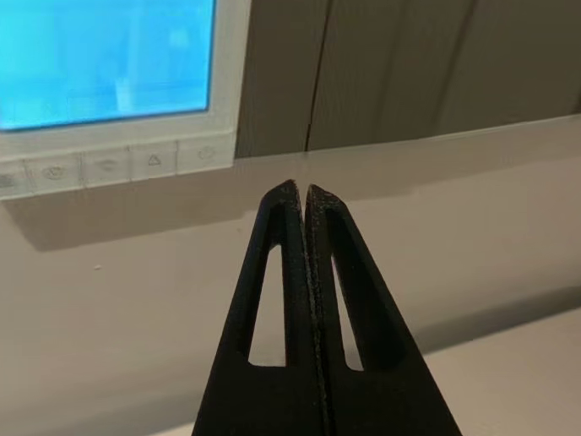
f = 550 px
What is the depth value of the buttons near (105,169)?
0.183 m
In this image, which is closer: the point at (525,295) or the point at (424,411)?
The point at (424,411)
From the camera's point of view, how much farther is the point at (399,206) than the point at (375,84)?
0.082 m
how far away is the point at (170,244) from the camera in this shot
0.243 m
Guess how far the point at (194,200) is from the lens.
0.231 m
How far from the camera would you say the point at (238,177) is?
0.232 m
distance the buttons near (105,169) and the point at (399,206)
0.161 m
